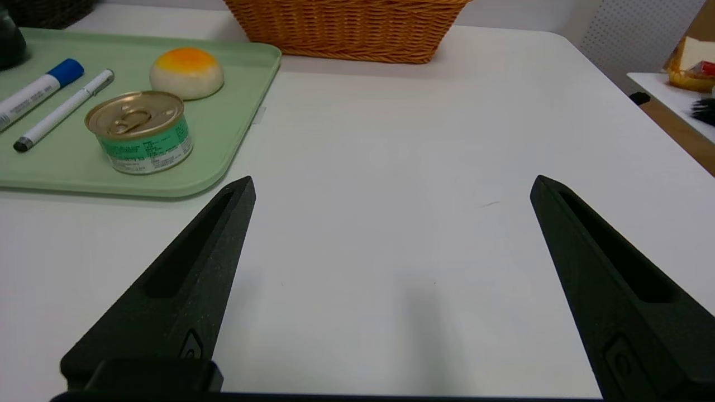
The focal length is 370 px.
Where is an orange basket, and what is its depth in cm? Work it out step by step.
Position in the image: (388, 31)
Edge pixels: (245, 31), (446, 31)
Span in pixels = 446 - 245 = 201 px
Actual span: about 23.0 cm
Distance = focal length * actual span / span in pixels = 370 * 23.0 / 201 = 42.3 cm
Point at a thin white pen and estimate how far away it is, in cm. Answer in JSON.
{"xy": [103, 80], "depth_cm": 35.9}
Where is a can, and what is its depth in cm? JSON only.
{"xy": [137, 126], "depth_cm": 25.1}
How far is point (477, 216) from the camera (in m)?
0.250
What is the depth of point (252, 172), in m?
0.274
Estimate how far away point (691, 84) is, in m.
1.028
